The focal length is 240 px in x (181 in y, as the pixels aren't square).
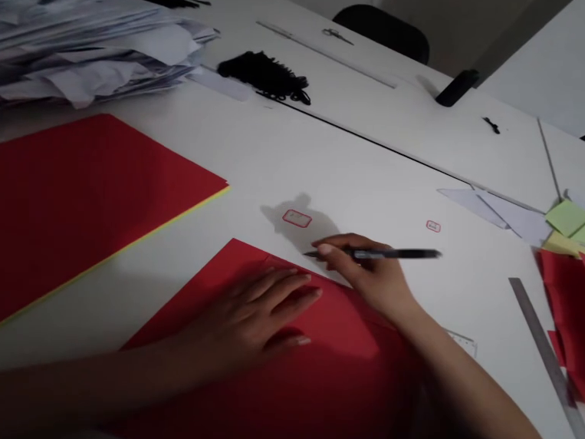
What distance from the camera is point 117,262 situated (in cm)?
29.2

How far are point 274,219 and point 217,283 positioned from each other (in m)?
0.119

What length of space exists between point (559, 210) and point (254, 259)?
2.211 feet

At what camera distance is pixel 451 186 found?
0.430 m

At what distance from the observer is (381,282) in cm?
21.9

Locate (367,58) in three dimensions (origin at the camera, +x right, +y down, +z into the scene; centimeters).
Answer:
(20.8, -59.5, 60.2)

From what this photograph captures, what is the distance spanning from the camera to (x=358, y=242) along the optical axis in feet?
0.783

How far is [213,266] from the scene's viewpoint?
0.998 feet

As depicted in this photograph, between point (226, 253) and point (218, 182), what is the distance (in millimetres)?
126

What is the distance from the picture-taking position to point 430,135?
0.492 meters

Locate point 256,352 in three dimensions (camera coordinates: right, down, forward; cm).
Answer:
(-2.8, 15.5, 23.7)

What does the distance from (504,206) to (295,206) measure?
1.445 ft

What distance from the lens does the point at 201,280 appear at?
0.292 m

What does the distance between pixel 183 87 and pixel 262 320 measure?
0.479 m

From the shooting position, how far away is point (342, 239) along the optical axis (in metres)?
0.243

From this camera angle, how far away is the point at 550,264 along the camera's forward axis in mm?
379

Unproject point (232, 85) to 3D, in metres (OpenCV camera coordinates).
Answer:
(-0.106, -0.325, 0.444)
